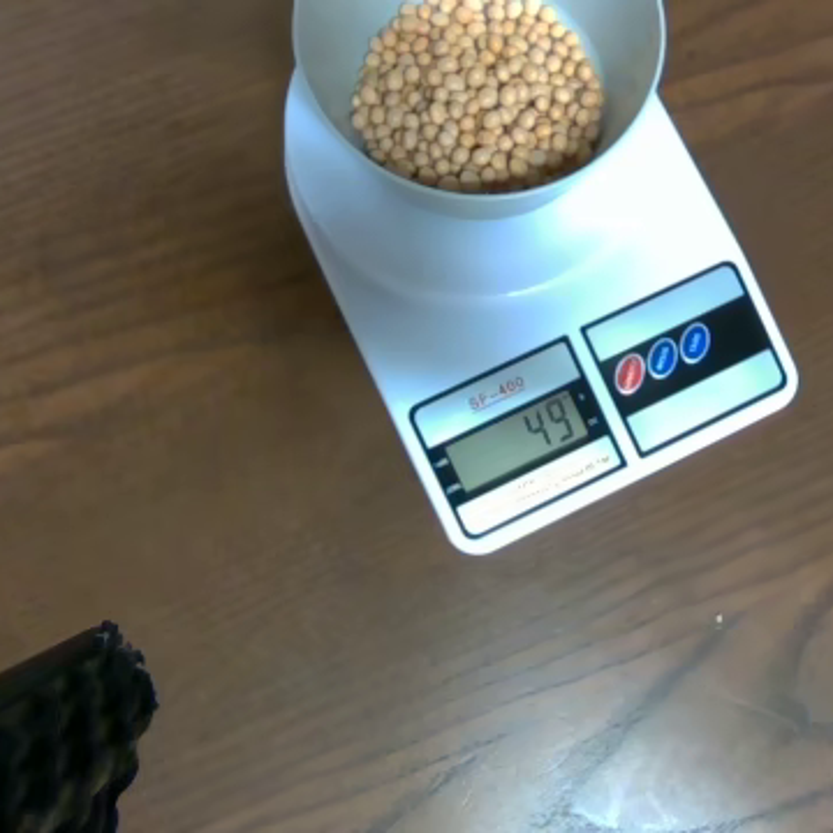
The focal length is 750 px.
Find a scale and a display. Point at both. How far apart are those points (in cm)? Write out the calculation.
Scale: at (568, 334), depth ≈ 28.9 cm
Display: at (540, 429), depth ≈ 28.7 cm
Gap across the image ≈ 3.8 cm
Depth gap = 28.9 - 28.7 = 0.2 cm
Straight-line distance = √(gap across the image² + depth gap²) = √(3.8² + 0.2²) = 3.8 cm
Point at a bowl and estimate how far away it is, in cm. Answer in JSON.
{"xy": [628, 42], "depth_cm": 26.2}
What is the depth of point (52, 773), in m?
0.081
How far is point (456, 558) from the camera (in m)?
0.295
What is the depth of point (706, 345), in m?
0.294
